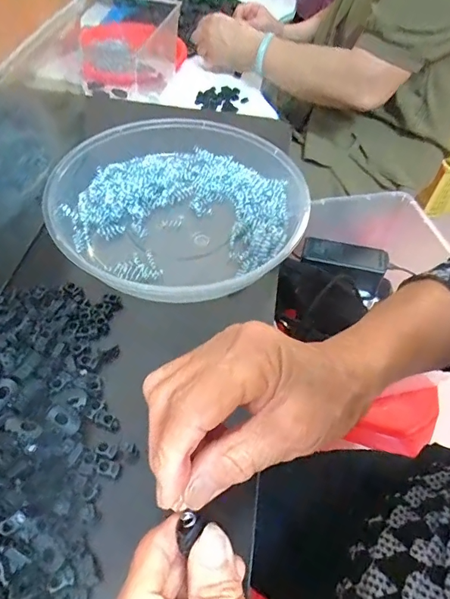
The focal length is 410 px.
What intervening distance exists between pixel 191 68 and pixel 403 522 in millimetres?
842

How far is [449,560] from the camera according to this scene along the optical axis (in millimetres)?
254

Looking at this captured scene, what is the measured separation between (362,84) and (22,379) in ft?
2.253

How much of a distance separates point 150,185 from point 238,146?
108 millimetres

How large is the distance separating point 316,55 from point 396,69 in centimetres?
12.5

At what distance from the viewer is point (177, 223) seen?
397 mm

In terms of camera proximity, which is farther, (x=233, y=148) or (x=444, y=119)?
(x=444, y=119)

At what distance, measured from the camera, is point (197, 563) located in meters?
0.183

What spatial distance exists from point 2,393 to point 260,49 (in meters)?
0.688

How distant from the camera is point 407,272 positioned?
2.162 feet

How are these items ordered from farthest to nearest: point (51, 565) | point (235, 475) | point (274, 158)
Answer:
point (274, 158) > point (51, 565) > point (235, 475)

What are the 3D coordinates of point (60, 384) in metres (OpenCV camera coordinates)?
(-0.112, 0.058, 0.280)

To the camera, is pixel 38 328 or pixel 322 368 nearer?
pixel 322 368

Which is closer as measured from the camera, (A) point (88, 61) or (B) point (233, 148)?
(B) point (233, 148)

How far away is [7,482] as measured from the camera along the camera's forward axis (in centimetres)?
23.9

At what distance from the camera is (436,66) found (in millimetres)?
681

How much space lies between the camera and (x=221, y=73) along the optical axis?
804 mm

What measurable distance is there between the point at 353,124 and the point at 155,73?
0.391 meters

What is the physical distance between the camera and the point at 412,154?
815 millimetres

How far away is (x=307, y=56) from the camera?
665 mm

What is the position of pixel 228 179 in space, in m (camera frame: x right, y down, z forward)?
(0.004, -0.124, 0.426)

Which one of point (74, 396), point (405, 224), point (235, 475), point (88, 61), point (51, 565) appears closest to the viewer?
point (235, 475)

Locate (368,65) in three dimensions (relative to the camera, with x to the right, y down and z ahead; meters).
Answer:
(0.218, -0.358, 0.627)
